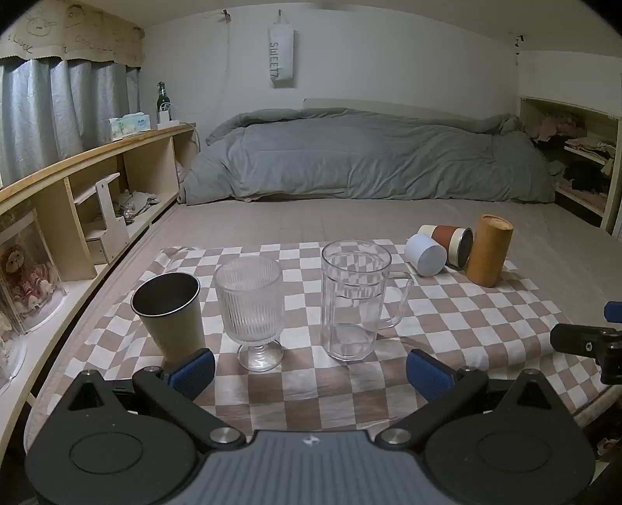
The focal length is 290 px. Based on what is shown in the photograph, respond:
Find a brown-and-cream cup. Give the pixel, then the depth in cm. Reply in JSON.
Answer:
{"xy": [451, 243], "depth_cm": 49.3}

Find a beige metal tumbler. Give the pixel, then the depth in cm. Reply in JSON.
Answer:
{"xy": [171, 315], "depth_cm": 26.8}

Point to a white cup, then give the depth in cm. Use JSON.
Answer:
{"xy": [426, 255], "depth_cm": 47.7}

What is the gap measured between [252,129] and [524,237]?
118.2 centimetres

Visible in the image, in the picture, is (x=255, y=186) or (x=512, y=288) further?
(x=255, y=186)

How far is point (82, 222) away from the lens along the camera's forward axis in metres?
0.613

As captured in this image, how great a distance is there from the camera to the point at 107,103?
84.3 centimetres

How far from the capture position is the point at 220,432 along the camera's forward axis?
63 millimetres

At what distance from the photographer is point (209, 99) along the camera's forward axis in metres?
1.181

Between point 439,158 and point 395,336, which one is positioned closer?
point 395,336

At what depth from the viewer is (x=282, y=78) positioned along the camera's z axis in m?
1.116

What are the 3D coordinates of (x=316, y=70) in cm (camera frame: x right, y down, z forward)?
(3.0, -106.4, 116.4)

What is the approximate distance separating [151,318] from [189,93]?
1.403 m

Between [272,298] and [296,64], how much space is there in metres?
1.389

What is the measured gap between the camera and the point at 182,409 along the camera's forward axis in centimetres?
7.0

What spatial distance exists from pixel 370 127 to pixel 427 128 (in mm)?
314

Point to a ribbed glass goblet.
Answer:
(251, 311)

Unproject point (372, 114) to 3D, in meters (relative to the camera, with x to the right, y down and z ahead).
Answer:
(0.312, -0.850, 1.262)

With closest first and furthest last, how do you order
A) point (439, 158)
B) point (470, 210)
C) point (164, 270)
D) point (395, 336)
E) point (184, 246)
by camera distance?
1. point (395, 336)
2. point (164, 270)
3. point (184, 246)
4. point (470, 210)
5. point (439, 158)

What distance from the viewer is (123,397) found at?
0.081 m

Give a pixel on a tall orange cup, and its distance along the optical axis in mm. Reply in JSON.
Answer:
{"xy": [488, 251], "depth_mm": 439}

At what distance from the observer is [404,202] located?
3.621 feet

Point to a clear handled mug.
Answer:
(354, 299)
